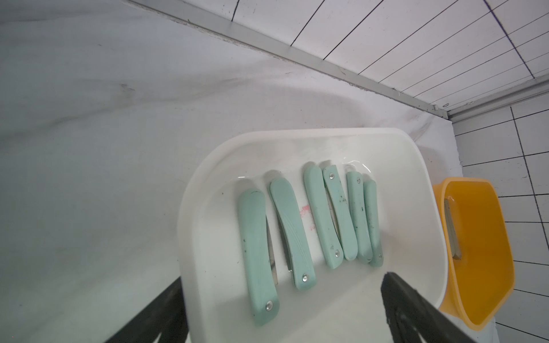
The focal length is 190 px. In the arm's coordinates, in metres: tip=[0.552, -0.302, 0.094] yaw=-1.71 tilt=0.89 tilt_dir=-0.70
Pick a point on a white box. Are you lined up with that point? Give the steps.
White box: pixel (412, 192)
Where the gripper would land, going straight down: (237, 261)
Error right in the picture ≈ 0.199 m
Error up in the picture ≈ 0.059 m
Picture right, in the arm's axes = (cos(yaw), sin(yaw)) = (cos(-1.71), sin(-1.71)) = (-0.139, -0.990)
Picture up, in the arm's axes = (-sin(yaw), cos(yaw)) = (0.990, -0.139)
Move = error right × picture right + error up × picture up = 0.199 × (-0.139, -0.990) + 0.059 × (0.990, -0.139) = (0.031, -0.205) m
Goal = tip + move = (0.552, -0.302) + (0.031, -0.205) = (0.583, -0.507) m
Distance to move = √(0.031² + (-0.205)²) = 0.207 m
Lined up (within 0.02 m)? 0.207 ≥ 0.02, so no
